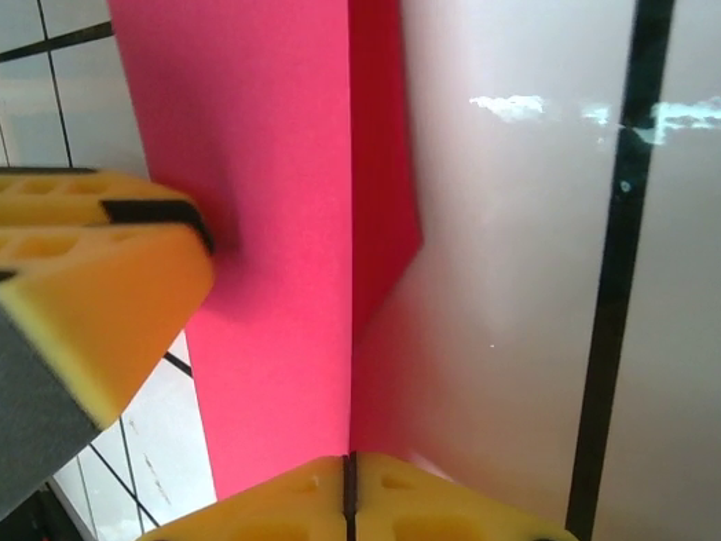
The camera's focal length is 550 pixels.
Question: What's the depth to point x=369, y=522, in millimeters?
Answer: 67 millimeters, roughly.

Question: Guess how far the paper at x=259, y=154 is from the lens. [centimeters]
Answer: Roughly 10.3 centimeters.

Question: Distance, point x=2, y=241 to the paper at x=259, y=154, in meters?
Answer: About 0.053 meters apart.

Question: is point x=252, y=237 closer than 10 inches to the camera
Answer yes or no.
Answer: Yes.

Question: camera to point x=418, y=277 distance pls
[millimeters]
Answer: Roughly 91 millimeters from the viewpoint.

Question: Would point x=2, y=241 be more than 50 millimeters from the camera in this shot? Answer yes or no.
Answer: Yes.

